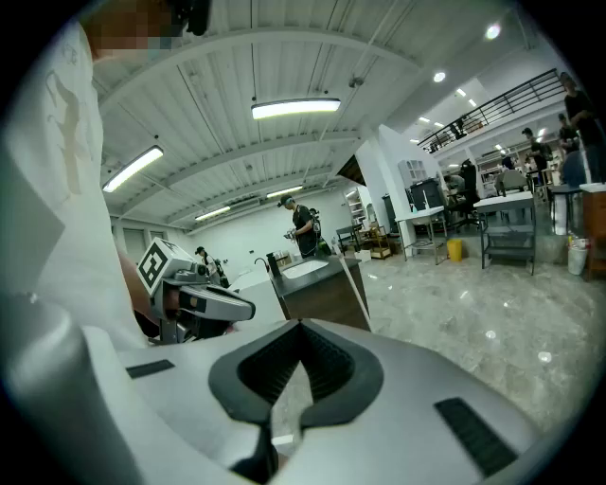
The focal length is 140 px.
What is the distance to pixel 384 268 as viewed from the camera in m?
2.302

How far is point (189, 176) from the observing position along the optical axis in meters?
2.041

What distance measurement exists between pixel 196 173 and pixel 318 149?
8.940 feet

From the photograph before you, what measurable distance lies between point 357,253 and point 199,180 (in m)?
3.966

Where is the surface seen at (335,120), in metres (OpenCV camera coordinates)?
(0.630, -2.437, 2.145)

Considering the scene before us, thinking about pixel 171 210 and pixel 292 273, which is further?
pixel 171 210

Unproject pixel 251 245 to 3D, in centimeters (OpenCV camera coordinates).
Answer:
(-169.3, -11.5, 460.4)

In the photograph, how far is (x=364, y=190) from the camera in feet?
15.479

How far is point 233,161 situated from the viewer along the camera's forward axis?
87.66 inches

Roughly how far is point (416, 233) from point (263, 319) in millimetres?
3084

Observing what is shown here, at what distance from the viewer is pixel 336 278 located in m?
0.733

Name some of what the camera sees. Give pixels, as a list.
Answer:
- handle (353, 280)

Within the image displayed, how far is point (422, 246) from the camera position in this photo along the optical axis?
196.0cm

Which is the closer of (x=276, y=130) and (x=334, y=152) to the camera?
(x=276, y=130)

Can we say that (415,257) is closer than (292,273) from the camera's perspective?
No

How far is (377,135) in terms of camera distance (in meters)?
2.213

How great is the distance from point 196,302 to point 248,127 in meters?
2.672

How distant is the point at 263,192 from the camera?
4.402m
